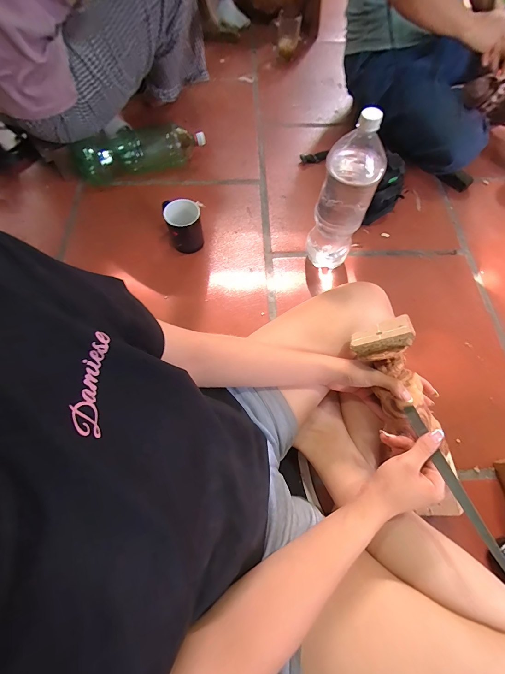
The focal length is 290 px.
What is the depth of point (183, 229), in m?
0.65
